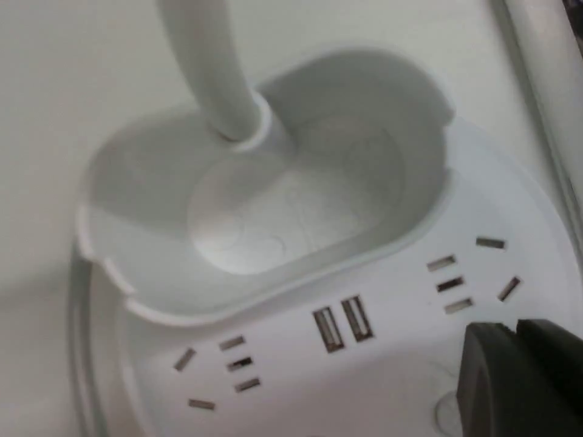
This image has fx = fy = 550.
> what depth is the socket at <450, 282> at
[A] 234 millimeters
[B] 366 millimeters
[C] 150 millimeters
C
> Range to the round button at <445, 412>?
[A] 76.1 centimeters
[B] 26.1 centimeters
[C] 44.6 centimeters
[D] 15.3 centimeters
D
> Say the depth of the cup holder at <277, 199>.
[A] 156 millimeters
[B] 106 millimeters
A
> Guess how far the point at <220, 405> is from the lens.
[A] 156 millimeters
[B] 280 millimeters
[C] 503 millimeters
A
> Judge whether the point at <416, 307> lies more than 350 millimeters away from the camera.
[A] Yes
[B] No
B
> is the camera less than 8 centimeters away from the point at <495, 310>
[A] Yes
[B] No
B
